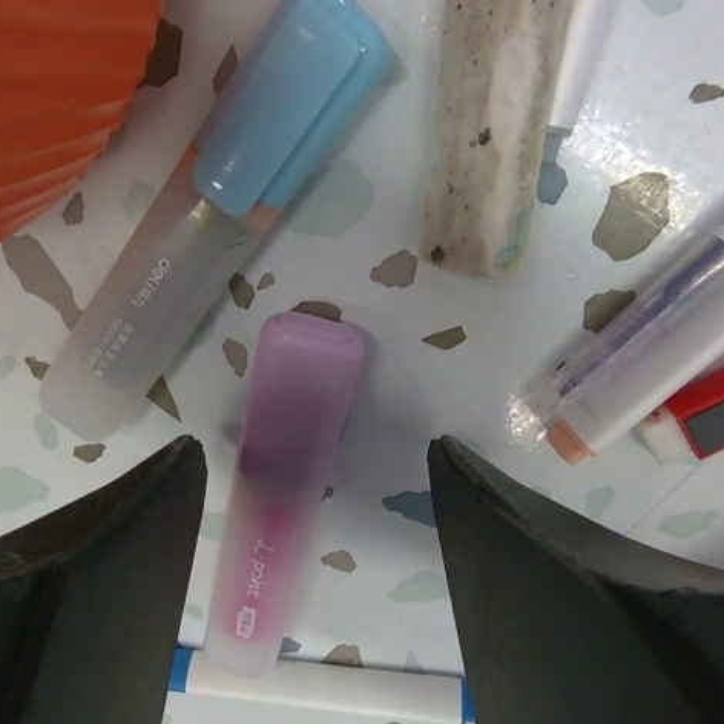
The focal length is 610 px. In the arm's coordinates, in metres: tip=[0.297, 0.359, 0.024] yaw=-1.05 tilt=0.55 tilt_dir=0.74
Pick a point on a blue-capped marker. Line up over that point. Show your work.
Blue-capped marker: pixel (316, 65)
Where the gripper would land: (314, 449)
Error right in the image ~ 0.002 m
Error up in the image ~ 0.084 m
Image right, in the arm's axes = (cos(yaw), sin(yaw)) = (cos(-1.05), sin(-1.05)) = (0.498, -0.867)
Image up, in the arm's axes = (-sin(yaw), cos(yaw)) = (0.867, 0.498)
Move = error right * image right + error up * image up = 0.002 * (0.498, -0.867) + 0.084 * (0.867, 0.498) = (0.074, 0.040) m
Goal = tip + move = (0.297, 0.359) + (0.074, 0.040) = (0.371, 0.399) m
Length of the move = sqrt(0.074**2 + 0.040**2) = 0.084 m
Lined up before moving (within 0.02 m)? 0.084 >= 0.02, so no
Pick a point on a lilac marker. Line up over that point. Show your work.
Lilac marker: pixel (310, 356)
Where the gripper would land: (314, 449)
Error right in the image ~ 0.000 m
Error up in the image ~ 0.026 m
Image right, in the arm's axes = (cos(yaw), sin(yaw)) = (cos(-1.05), sin(-1.05)) = (0.498, -0.867)
Image up, in the arm's axes = (-sin(yaw), cos(yaw)) = (0.867, 0.498)
Move = error right * image right + error up * image up = 0.000 * (0.498, -0.867) + 0.026 * (0.867, 0.498) = (0.023, 0.013) m
Goal = tip + move = (0.297, 0.359) + (0.023, 0.013) = (0.320, 0.372) m
Length of the move = sqrt(0.023**2 + 0.013**2) = 0.026 m
Lined up before moving (within 0.02 m)? 0.026 >= 0.02, so no
